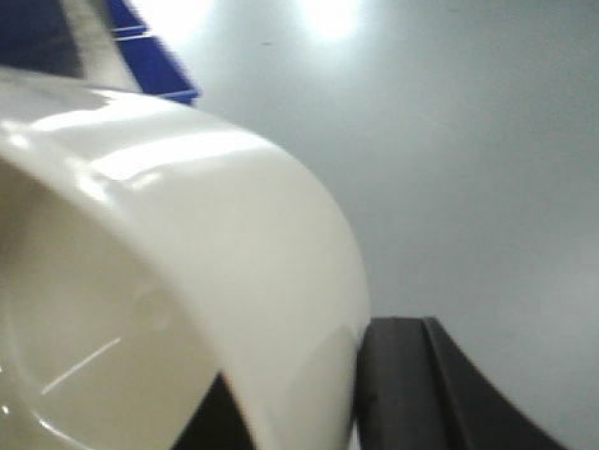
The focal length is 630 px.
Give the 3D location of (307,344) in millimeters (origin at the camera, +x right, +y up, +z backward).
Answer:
(1, -18, -98)

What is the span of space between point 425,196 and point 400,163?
0.354 feet

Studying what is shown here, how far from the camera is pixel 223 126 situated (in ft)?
0.409

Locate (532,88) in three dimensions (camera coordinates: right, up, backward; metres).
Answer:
(0.590, 0.346, -1.564)

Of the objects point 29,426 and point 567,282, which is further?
point 567,282

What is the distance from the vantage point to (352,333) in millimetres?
112

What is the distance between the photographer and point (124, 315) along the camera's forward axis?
167 mm

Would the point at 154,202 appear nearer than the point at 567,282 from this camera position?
Yes

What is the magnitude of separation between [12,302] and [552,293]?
1.260m

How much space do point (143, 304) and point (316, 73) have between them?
1781 millimetres

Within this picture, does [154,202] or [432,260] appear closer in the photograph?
[154,202]

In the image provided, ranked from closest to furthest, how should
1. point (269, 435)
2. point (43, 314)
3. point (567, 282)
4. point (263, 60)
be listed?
point (269, 435), point (43, 314), point (567, 282), point (263, 60)

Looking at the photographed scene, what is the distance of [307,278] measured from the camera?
0.355 ft

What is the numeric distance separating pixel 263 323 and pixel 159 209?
0.022m

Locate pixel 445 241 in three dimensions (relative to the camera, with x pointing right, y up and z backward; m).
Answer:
(0.338, -0.039, -1.451)

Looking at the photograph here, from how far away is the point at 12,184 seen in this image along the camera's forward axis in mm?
158

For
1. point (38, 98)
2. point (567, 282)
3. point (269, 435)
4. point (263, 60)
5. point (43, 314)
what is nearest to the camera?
point (269, 435)

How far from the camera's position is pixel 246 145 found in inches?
4.73

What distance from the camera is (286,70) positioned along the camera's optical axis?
1.878m

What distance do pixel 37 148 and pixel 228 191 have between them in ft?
0.098

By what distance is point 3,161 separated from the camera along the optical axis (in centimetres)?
15.4

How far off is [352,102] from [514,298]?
72.7cm

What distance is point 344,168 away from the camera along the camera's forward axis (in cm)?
165.1
